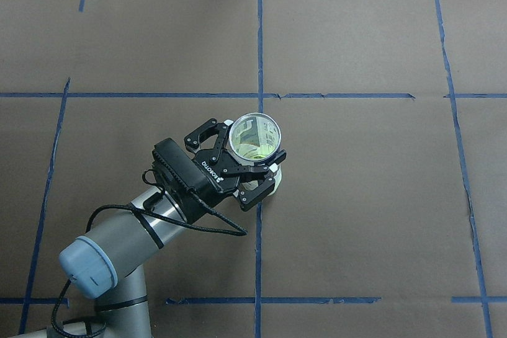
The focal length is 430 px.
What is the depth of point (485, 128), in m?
0.876
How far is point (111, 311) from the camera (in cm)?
60.7
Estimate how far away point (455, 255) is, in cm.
78.7
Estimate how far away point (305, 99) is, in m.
0.894
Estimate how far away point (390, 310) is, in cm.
75.4
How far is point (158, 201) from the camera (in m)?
0.563
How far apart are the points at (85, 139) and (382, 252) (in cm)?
61.1
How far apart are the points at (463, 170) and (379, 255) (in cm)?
24.1
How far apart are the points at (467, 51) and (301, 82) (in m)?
0.369
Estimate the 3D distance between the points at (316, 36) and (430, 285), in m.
0.552
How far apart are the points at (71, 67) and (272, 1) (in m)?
0.459
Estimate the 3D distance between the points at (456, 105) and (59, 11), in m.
0.886
